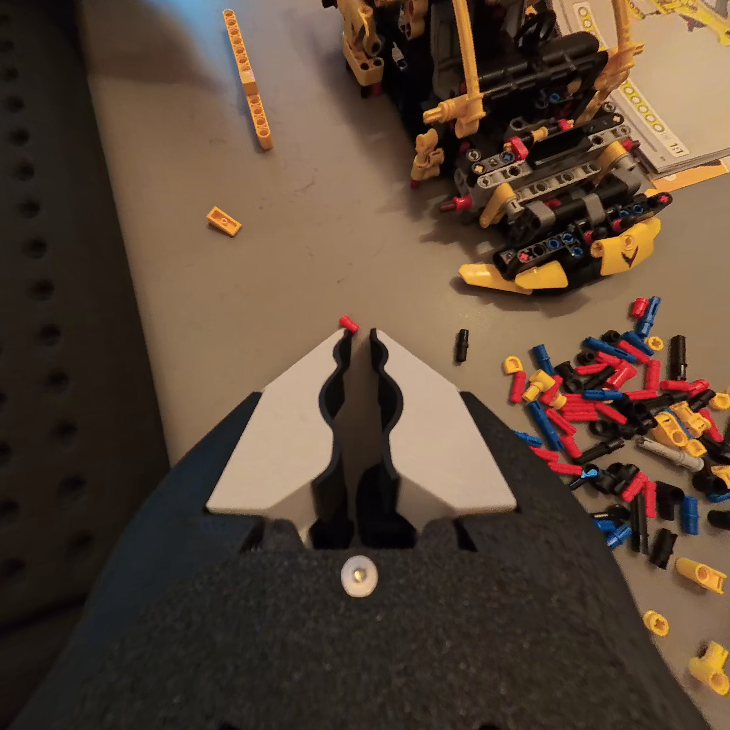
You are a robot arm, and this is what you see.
camera-to-pixel (96, 340) distance = 0.133 metres
camera depth of pixel (529, 146) = 0.156 metres
the counter at (237, 284) camera distance = 0.160 metres
more distant: pixel (140, 24) or pixel (490, 201) = pixel (140, 24)
pixel (31, 308) depth = 0.132 metres
real distance the counter at (237, 284) to pixel (140, 24) = 0.199 metres
depth to pixel (678, 605) = 0.130 metres
